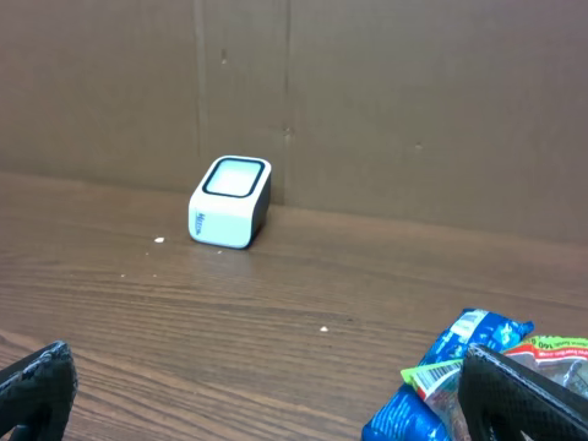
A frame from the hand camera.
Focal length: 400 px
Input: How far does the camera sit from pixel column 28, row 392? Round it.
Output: 7 centimeters.
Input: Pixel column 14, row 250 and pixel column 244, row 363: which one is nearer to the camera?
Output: Pixel column 244, row 363.
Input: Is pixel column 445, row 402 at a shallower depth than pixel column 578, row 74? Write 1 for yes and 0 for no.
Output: 1
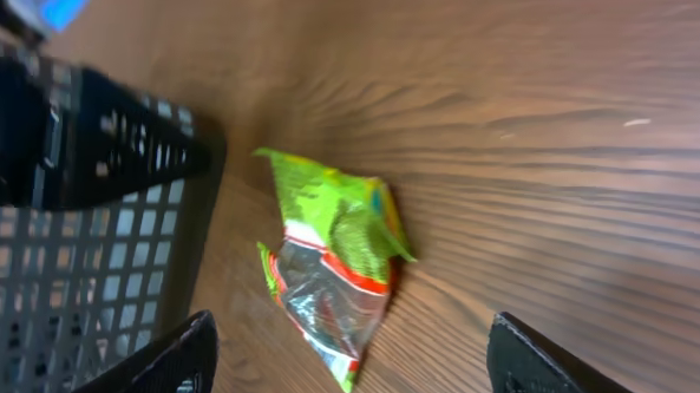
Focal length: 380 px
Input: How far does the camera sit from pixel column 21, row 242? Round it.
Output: 34 centimeters.
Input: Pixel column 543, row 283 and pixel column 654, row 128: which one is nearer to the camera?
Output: Pixel column 654, row 128.
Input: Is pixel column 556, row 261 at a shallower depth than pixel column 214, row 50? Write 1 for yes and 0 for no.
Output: 1
